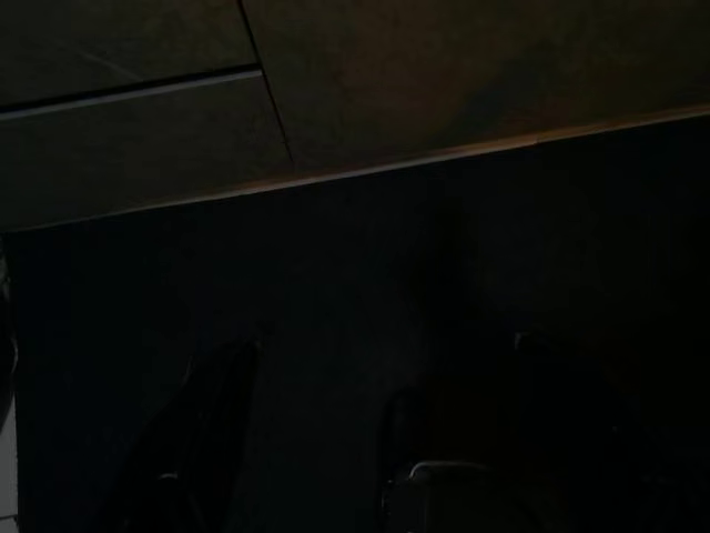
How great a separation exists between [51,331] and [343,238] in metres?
0.48

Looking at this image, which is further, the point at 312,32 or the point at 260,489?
the point at 260,489

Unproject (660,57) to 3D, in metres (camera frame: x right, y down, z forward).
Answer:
(0.319, -0.221, 0.477)

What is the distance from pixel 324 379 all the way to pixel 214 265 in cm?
24.9

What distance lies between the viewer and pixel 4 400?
688mm

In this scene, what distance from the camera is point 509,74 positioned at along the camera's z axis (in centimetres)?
45.4

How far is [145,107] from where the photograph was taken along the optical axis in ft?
1.28

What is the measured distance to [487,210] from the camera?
0.73m

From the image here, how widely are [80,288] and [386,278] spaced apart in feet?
1.60

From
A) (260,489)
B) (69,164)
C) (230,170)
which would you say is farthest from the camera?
(260,489)

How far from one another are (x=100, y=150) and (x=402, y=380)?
50.5 cm

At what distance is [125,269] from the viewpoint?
2.343 feet

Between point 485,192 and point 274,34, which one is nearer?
point 274,34

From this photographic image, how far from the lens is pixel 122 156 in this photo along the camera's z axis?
18.76 inches

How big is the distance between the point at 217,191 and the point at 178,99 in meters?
0.26

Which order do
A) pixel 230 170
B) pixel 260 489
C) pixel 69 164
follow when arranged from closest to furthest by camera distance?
pixel 69 164
pixel 230 170
pixel 260 489

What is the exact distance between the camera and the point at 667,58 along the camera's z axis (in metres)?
0.48

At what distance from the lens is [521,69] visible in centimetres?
44.6

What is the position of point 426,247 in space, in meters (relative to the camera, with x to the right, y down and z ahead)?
(0.106, -0.029, 0.723)

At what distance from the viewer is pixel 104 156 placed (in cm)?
46.9

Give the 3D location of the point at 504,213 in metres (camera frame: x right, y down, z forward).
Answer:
(0.233, -0.083, 0.729)

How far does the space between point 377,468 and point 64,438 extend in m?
0.48

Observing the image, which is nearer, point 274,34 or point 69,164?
point 274,34
